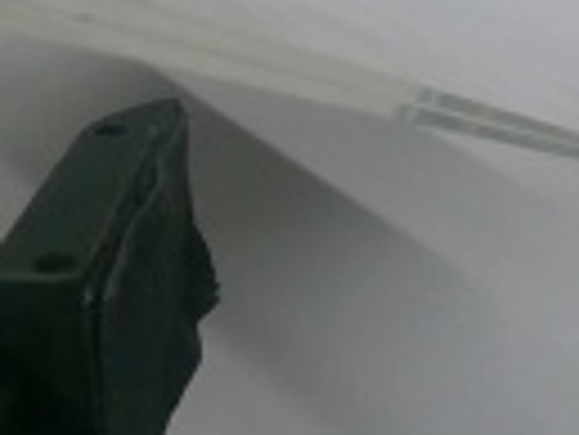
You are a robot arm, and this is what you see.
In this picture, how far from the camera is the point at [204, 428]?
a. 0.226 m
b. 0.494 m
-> a
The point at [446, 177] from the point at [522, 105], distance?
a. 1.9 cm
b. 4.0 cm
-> b
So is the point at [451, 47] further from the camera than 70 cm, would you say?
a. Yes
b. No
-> b
